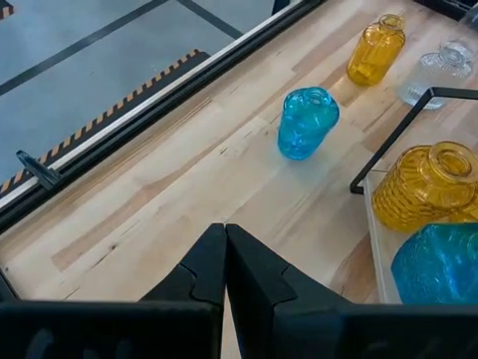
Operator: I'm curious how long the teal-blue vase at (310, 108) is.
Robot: Roughly 4 inches.
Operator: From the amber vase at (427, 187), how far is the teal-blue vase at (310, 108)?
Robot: I'd say 6 inches.
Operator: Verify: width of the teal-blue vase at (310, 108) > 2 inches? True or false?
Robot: true
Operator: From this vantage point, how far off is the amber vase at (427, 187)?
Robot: Around 12 inches.
